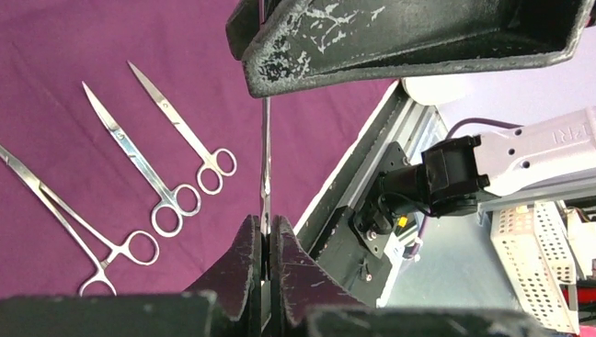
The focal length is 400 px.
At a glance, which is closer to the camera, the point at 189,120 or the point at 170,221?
the point at 170,221

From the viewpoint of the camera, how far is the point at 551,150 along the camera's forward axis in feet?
1.35

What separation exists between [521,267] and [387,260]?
43.7cm

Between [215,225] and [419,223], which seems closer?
[215,225]

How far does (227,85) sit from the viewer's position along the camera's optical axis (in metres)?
0.40

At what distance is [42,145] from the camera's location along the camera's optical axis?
25.8cm

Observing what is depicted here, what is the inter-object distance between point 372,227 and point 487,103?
0.40 meters

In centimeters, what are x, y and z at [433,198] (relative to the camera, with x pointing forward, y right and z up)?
(48.7, 16.1, -3.6)

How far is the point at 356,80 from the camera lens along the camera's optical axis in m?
0.11

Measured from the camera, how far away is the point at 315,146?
48.8 cm

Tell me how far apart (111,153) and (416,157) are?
52.0 centimetres

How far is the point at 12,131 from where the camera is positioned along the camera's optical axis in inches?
9.67

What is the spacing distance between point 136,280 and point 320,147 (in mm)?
278

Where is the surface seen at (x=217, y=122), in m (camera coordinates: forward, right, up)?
(0.380, -0.078, 0.044)

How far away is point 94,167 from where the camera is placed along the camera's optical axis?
28.1cm

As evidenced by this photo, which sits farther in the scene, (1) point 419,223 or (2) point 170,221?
(1) point 419,223

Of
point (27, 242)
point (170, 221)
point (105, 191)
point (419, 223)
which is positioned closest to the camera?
point (27, 242)

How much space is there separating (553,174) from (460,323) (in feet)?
1.50

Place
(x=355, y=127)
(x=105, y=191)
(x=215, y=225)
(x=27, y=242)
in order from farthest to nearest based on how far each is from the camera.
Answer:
1. (x=355, y=127)
2. (x=215, y=225)
3. (x=105, y=191)
4. (x=27, y=242)

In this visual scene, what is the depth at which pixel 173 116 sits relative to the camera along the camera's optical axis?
34.3cm

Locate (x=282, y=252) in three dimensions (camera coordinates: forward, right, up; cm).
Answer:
(10.7, -0.4, -2.3)

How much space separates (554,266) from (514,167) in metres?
0.73

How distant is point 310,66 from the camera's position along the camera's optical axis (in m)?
0.10
